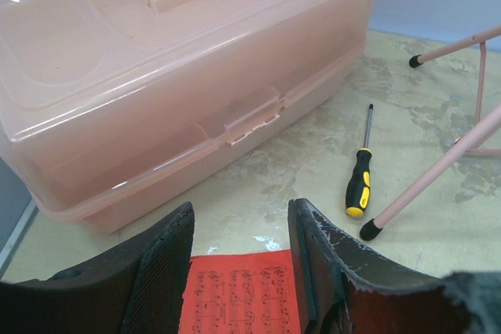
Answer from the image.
Q1. Is the yellow-and-black screwdriver located at <357, 196> to the left or right of the gripper in the image?
Options: left | right
A1. right

Q2. Would you say the large translucent pink box located at <140, 62> sits to the left of the gripper?
Options: No | Yes
A2. Yes

Q3. If the large translucent pink box located at <140, 62> were pushed to the yellow-and-black screwdriver located at <357, 196>, would it move closer to the viewer or farther from the viewer?
Options: farther | closer
A3. farther

Q4. Moving the large translucent pink box located at <140, 62> toward the yellow-and-black screwdriver located at <357, 196>: up or down, as seen in the picture?
Options: down | up
A4. down

